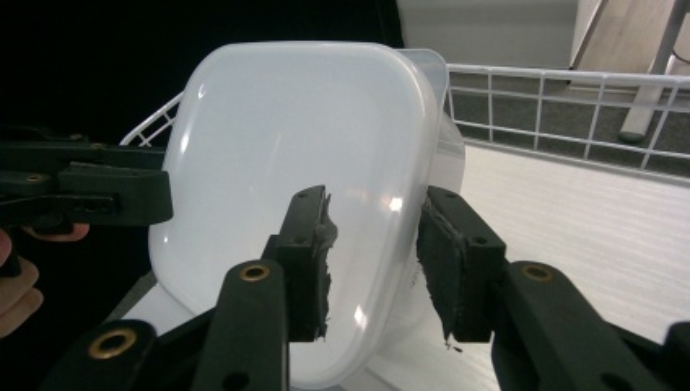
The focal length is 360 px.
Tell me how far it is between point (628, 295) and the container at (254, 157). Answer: 0.174 metres
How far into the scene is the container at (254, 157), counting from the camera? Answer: 0.165 metres
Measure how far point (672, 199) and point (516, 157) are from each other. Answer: 0.073 metres
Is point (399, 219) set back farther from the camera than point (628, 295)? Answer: nope
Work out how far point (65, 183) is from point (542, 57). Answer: 1.735 metres
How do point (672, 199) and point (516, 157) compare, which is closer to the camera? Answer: point (672, 199)
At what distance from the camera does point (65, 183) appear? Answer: 0.148 metres
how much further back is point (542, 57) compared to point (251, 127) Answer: 1.314 metres
